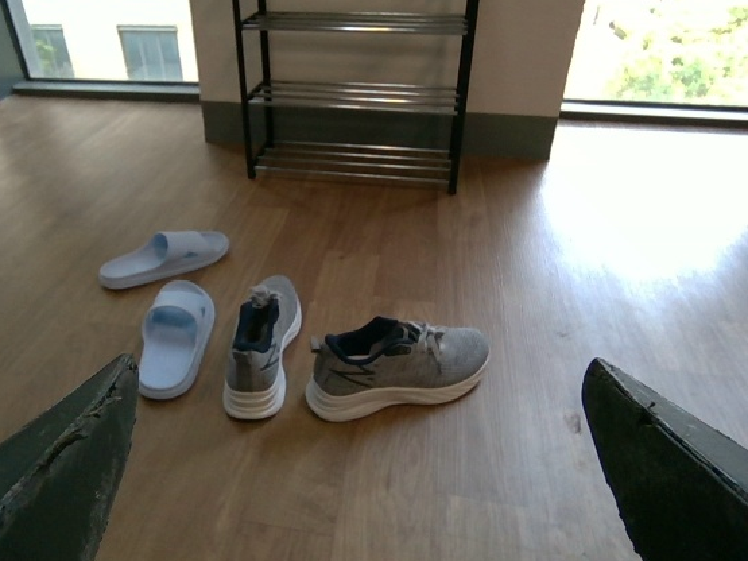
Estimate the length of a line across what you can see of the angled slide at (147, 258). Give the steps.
Real size ≈ 23.6 cm
Edges: (100, 272), (227, 237)
Size in the image = √((227 - 100)² + (272 - 237)²) = 132 px
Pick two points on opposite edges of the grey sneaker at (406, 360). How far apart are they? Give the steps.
Real size ≈ 25.4 cm
Edges: (312, 378), (486, 345)
Size in the image = √((486 - 312)² + (378 - 345)²) = 177 px
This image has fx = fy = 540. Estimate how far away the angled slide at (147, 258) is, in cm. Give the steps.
Depth = focal length × real size / size in the image = 540 × 23.6 / 132 = 96.5 cm
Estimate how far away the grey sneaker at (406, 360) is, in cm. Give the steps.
Depth = focal length × real size / size in the image = 540 × 25.4 / 177 = 77.5 cm
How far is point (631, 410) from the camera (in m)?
0.085
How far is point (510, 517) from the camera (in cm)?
60.6
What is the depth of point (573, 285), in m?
0.957
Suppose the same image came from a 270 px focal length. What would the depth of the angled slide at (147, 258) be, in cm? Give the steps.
Depth = focal length × real size / size in the image = 270 × 23.6 / 132 = 48.3 cm
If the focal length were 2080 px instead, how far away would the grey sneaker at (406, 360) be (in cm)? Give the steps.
Depth = focal length × real size / size in the image = 2080 × 25.4 / 177 = 298.5 cm
